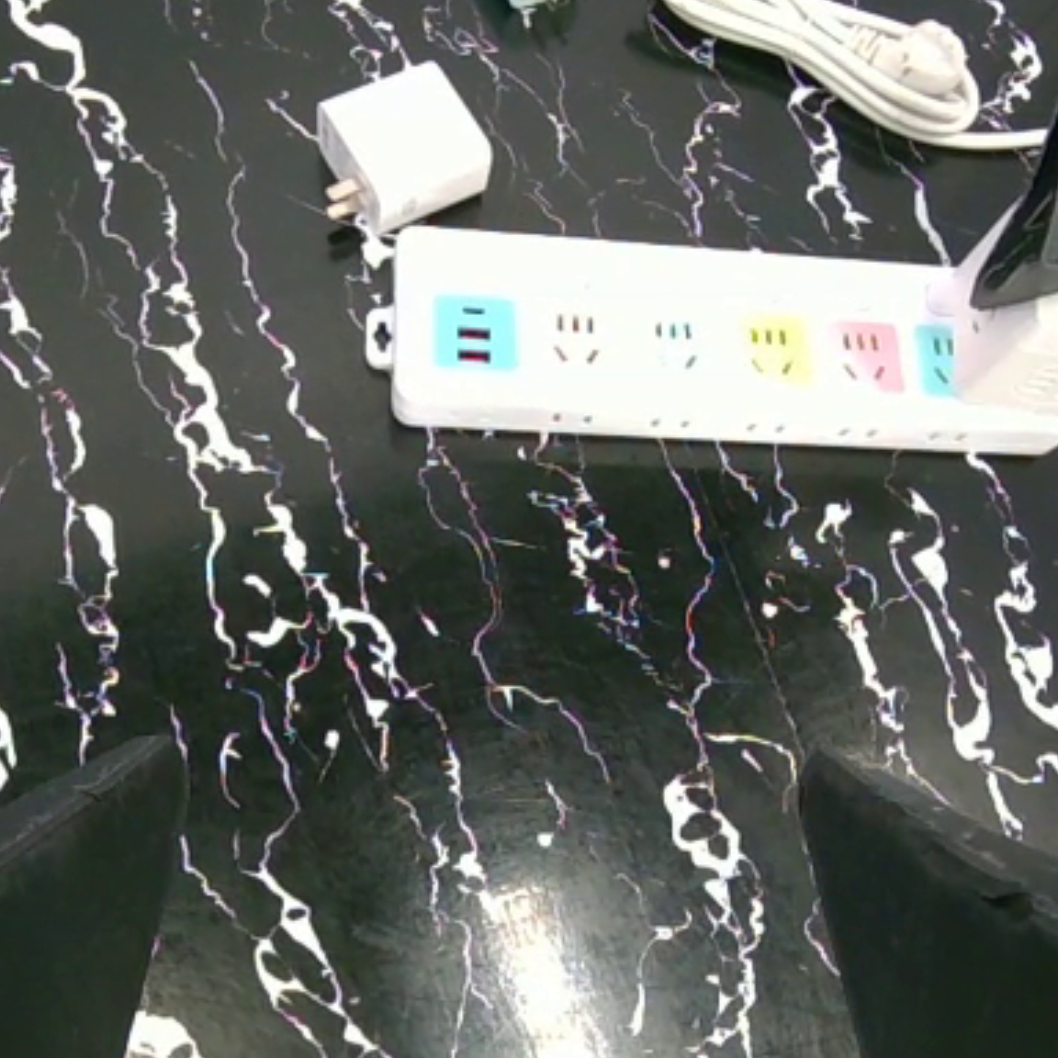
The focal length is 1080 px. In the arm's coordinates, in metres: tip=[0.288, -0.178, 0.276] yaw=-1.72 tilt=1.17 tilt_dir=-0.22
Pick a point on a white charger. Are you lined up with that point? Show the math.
White charger: pixel (409, 141)
Spot straight below the gripper: (387, 896)
Error right in the image: about -0.006 m (measured in the arm's xy plane; from this camera angle, the point appears right of the landing spot)
Error up in the image: about 0.304 m
Image right, in the arm's axes = (cos(yaw), sin(yaw)) = (cos(-1.72), sin(-1.72)) = (-0.149, -0.989)
Image up, in the arm's axes = (-sin(yaw), cos(yaw)) = (0.989, -0.149)
Move = error right * image right + error up * image up = -0.006 * (-0.149, -0.989) + 0.304 * (0.989, -0.149) = (0.302, -0.039) m
Target = tip + move = (0.288, -0.178) + (0.302, -0.039) = (0.590, -0.217) m
Length of the move = sqrt(0.302^2 + (-0.039)^2) = 0.305 m
Lined up (within 0.02 m)? 0.305 >= 0.02, so no
